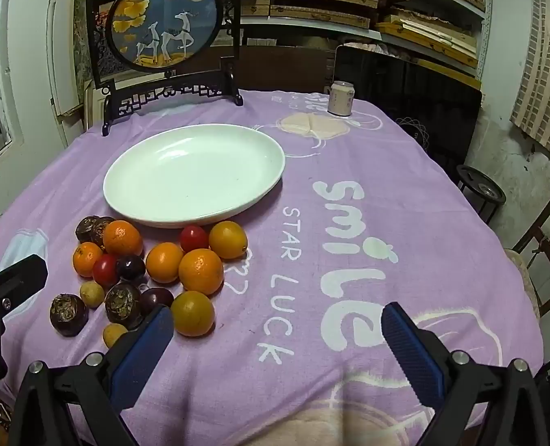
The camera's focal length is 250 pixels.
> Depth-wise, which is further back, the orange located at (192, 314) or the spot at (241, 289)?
The spot at (241, 289)
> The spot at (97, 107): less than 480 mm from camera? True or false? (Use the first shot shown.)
False
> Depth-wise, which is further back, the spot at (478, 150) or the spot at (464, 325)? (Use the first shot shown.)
The spot at (478, 150)
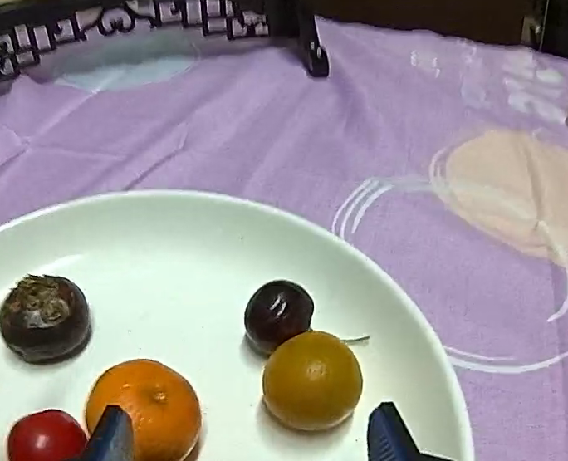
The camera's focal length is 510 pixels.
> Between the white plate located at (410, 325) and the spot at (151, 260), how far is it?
Approx. 126 mm
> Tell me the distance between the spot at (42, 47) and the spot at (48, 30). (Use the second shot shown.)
Approx. 21 mm
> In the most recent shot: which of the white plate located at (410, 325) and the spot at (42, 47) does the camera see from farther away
The spot at (42, 47)
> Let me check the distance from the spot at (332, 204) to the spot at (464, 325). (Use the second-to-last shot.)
Approx. 216 mm
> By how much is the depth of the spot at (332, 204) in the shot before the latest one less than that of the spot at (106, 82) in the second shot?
151 mm
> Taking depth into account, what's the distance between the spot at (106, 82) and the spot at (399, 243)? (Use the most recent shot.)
Approx. 338 mm
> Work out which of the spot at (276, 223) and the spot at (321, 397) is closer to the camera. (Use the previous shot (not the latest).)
The spot at (321, 397)
